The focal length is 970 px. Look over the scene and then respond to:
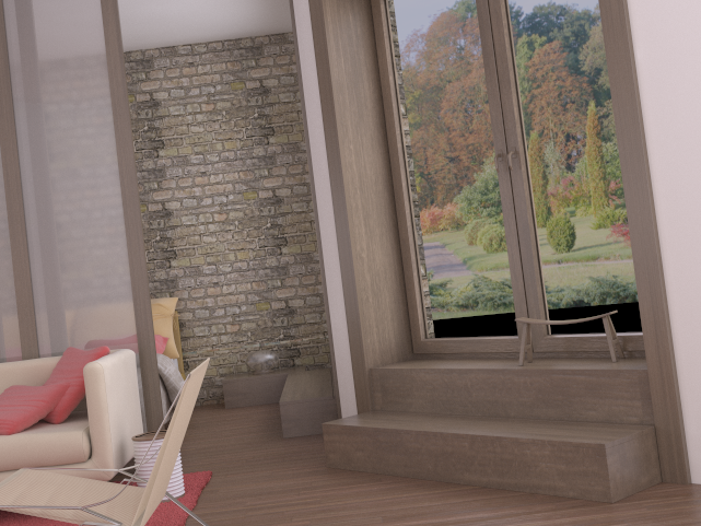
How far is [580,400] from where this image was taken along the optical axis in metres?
4.56

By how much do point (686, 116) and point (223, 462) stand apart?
333 centimetres

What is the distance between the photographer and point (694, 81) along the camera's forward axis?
3999mm

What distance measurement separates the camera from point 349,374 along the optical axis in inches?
226

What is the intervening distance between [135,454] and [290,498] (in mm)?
837

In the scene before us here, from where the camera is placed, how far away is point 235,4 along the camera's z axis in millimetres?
7602

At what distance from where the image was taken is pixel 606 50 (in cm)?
425

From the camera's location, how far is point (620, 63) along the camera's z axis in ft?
13.8

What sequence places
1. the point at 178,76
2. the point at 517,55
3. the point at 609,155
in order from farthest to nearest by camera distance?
the point at 178,76, the point at 517,55, the point at 609,155

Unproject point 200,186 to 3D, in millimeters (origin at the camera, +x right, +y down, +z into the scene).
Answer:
(-1347, -689, 8658)

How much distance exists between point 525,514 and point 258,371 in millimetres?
4681

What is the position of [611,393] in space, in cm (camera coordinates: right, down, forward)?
(117, 58, 443)

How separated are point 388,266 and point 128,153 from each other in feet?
5.62

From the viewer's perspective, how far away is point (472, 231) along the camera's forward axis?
5431 mm

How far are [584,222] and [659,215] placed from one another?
0.73 metres

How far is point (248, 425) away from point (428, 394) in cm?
225

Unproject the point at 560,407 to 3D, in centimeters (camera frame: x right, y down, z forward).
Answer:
(99, 68, 465)

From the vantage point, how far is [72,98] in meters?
5.82

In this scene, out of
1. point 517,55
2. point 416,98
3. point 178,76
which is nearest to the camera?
point 517,55

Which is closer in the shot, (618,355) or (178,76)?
(618,355)

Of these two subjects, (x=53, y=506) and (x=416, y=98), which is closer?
(x=53, y=506)

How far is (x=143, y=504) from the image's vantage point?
368cm

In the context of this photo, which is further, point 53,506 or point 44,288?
point 44,288
